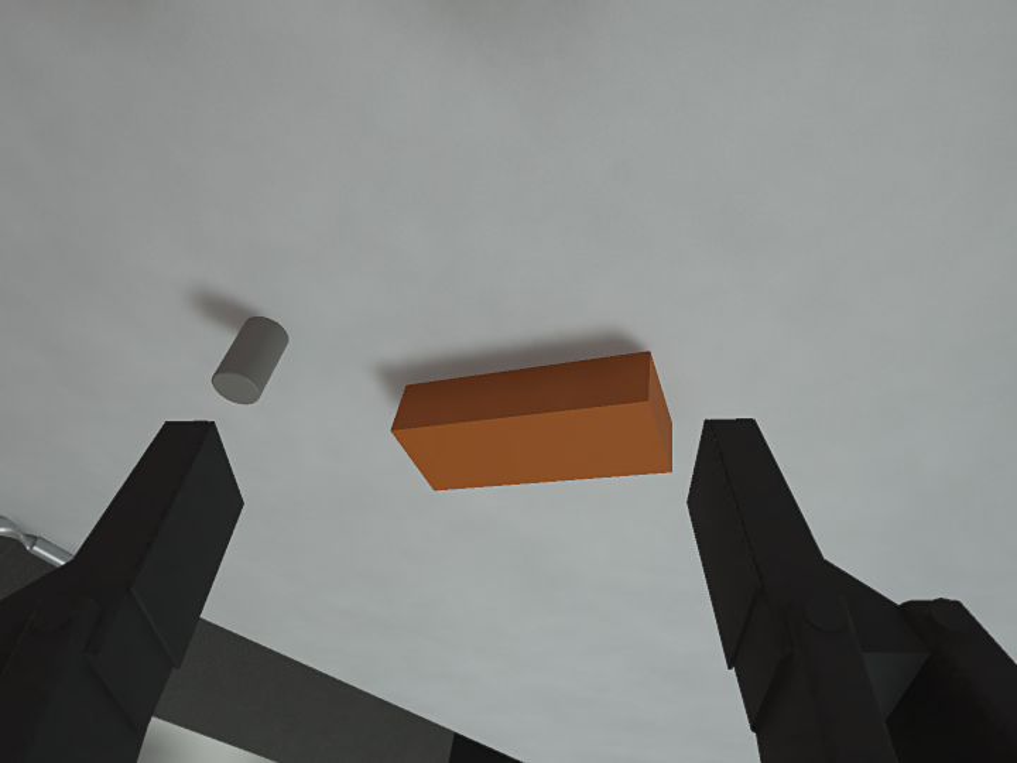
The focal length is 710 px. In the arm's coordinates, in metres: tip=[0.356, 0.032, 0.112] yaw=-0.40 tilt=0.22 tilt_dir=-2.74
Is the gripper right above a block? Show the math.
Block: at (538, 424)
Where the gripper would land: (536, 163)
Error right in the image ≈ 0.005 m
Error up in the image ≈ -0.085 m
Image right, in the arm's axes = (cos(yaw), sin(yaw)) = (cos(-0.40), sin(-0.40)) = (0.921, -0.389)
Image up, in the arm's axes = (-sin(yaw), cos(yaw)) = (0.389, 0.921)
Move = error right × image right + error up × image up = 0.005 × (0.921, -0.389) + (-0.085) × (0.389, 0.921) = (-0.028, -0.080) m
Target = tip + move = (0.356, 0.032) + (-0.028, -0.080) = (0.328, -0.048) m
Length of the move = √((-0.028)² + (-0.080)²) = 0.085 m
Lined up (within 0.02 m)? 0.085 ≥ 0.02, so no
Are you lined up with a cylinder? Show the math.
Cylinder: at (250, 361)
Where the gripper would land: (536, 163)
Error right in the image ≈ -0.093 m
Error up in the image ≈ -0.070 m
Image right, in the arm's axes = (cos(yaw), sin(yaw)) = (cos(-0.40), sin(-0.40)) = (0.921, -0.389)
Image up, in the arm's axes = (-sin(yaw), cos(yaw)) = (0.389, 0.921)
Move = error right × image right + error up × image up = -0.093 × (0.921, -0.389) + (-0.070) × (0.389, 0.921) = (-0.113, -0.028) m
Target = tip + move = (0.356, 0.032) + (-0.113, -0.028) = (0.243, 0.004) m
Length of the move = √((-0.113)² + (-0.028)²) = 0.116 m
Lined up (within 0.02 m)? 0.116 ≥ 0.02, so no
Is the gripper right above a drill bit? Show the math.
Drill bit: at (36, 544)
Where the gripper would land: (536, 163)
Error right in the image ≈ -0.296 m
Error up in the image ≈ -0.273 m
Image right, in the arm's axes = (cos(yaw), sin(yaw)) = (cos(-0.40), sin(-0.40)) = (0.921, -0.389)
Image up, in the arm's axes = (-sin(yaw), cos(yaw)) = (0.389, 0.921)
Move = error right × image right + error up × image up = -0.296 × (0.921, -0.389) + (-0.273) × (0.389, 0.921) = (-0.379, -0.136) m
Target = tip + move = (0.356, 0.032) + (-0.379, -0.136) = (-0.023, -0.104) m
Length of the move = √((-0.379)² + (-0.136)²) = 0.403 m
Lined up (within 0.02 m)? 0.403 ≥ 0.02, so no
